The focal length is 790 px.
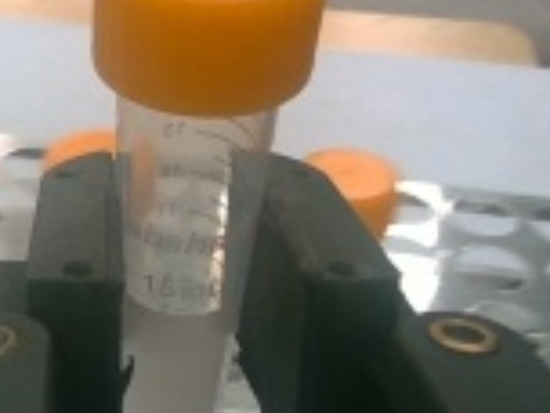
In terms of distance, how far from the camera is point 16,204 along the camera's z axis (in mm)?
228

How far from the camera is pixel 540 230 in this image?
0.801 ft

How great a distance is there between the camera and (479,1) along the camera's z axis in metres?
2.32

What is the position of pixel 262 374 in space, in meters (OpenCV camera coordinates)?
(-0.002, 0.019, 0.091)

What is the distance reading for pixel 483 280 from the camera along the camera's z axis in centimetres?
22.3

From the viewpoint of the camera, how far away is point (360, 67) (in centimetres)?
47.1

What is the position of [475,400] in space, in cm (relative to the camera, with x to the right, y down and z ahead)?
(1.6, 1.6, 6.9)

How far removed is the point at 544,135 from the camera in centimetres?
42.7

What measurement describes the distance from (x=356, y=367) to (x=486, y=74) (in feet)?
1.36

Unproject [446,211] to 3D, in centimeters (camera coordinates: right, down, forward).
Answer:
(4.9, 0.2, 24.6)

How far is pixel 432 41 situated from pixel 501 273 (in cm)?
34.8

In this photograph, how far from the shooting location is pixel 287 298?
8.2 centimetres

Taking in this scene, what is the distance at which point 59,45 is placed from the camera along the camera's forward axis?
46.7 cm

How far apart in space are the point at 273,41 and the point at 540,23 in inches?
91.19

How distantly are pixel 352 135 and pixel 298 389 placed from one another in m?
0.34

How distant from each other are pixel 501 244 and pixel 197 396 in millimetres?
157

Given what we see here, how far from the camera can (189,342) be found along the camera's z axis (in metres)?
0.09
